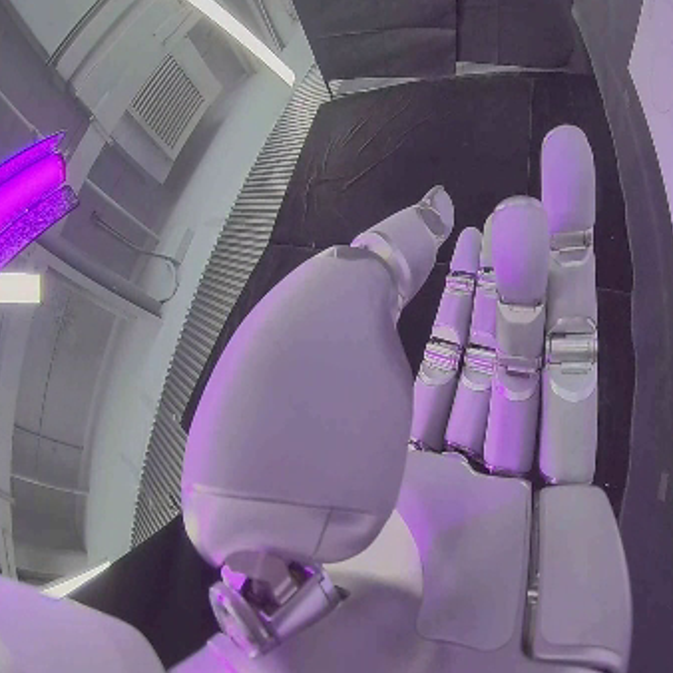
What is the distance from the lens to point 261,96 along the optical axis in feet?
6.219

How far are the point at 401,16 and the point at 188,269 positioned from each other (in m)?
1.645

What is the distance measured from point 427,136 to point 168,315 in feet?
5.497

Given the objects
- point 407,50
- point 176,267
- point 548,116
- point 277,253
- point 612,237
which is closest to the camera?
point 612,237

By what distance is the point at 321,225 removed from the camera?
1.135 m

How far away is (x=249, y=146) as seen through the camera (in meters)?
1.782

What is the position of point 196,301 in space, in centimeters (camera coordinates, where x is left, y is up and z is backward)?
(86.0, 14.7, -154.9)

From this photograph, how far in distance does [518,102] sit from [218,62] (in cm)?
238.0

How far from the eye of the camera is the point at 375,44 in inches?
35.55

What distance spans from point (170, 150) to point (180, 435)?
164.3 cm

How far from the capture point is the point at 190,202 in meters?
1.790

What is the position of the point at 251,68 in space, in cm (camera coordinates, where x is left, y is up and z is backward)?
(90.7, 196.8, -200.8)

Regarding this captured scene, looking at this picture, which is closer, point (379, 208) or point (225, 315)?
point (379, 208)

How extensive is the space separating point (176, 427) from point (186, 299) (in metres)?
0.619

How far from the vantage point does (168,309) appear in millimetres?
1592

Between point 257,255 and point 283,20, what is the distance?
2122mm

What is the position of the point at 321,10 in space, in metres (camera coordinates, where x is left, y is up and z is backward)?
(0.129, 1.133, -0.843)

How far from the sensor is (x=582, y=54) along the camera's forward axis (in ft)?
1.541

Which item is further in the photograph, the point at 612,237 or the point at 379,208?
the point at 379,208

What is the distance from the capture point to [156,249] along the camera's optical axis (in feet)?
5.943

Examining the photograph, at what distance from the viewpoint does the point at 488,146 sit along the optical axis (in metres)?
0.744

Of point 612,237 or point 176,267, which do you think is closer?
point 612,237

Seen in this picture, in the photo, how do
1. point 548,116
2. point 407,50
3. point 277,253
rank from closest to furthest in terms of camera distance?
1. point 548,116
2. point 407,50
3. point 277,253
